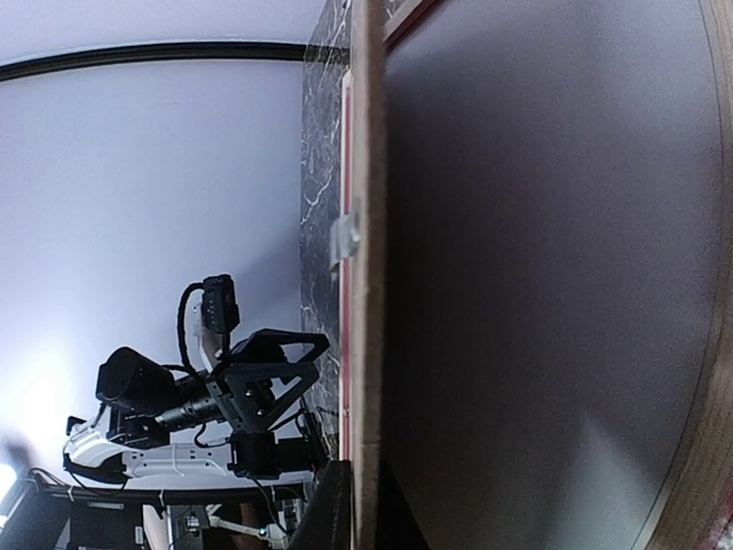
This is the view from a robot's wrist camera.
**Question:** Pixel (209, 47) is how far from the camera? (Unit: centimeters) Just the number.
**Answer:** 68.4

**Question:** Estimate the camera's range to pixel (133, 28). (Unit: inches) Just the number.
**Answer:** 22.5

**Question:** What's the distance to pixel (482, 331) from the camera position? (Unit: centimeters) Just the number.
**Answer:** 17.6

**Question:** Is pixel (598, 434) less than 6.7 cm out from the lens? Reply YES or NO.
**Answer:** NO.

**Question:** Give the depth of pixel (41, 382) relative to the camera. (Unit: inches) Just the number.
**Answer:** 26.5

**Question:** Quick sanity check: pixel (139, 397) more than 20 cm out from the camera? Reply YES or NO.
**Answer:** YES.

